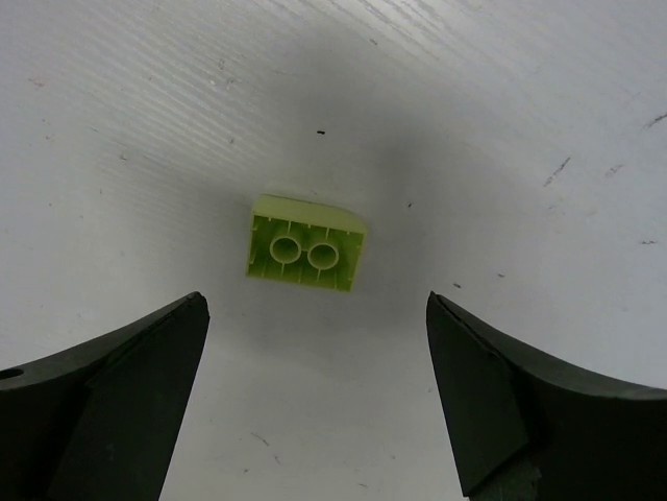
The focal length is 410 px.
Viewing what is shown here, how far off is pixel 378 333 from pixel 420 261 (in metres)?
0.048

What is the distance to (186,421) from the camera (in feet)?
0.838

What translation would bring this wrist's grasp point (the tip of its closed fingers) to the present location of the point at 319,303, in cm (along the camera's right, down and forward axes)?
(-0.1, 0.7, 6.1)

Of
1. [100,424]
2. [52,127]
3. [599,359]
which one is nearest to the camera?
[100,424]

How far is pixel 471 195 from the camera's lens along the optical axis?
0.182 metres

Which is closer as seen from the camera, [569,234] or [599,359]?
[569,234]

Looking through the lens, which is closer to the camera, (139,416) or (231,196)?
(139,416)

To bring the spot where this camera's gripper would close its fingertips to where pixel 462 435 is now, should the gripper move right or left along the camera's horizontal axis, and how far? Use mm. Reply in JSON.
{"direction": "right", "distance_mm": 41}

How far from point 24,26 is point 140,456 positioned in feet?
0.517

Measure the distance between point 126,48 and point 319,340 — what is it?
159 millimetres

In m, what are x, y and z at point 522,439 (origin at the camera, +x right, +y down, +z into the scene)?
(0.035, 0.034, 0.074)

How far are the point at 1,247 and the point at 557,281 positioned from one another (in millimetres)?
273

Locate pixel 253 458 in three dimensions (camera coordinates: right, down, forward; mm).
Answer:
(-54, 136, 274)

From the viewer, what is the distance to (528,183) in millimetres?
179

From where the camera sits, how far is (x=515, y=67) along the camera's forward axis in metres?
0.156

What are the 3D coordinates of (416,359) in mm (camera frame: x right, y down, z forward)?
(47, 58, 230)

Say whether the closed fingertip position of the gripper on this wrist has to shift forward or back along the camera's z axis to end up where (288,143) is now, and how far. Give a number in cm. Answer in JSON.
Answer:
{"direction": "forward", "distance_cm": 2.1}

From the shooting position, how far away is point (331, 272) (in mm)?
177

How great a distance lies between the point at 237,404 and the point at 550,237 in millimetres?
197

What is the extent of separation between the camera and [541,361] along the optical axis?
0.086 metres

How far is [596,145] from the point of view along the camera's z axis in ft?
0.561

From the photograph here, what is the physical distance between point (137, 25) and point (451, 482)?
0.323 meters

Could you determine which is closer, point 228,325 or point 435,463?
point 228,325

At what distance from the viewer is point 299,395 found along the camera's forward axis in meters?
0.244

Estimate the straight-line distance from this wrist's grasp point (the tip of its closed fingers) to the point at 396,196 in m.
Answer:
0.064

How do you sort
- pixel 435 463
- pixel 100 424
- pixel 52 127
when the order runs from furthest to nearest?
pixel 435 463, pixel 52 127, pixel 100 424

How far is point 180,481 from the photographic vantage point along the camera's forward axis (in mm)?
287
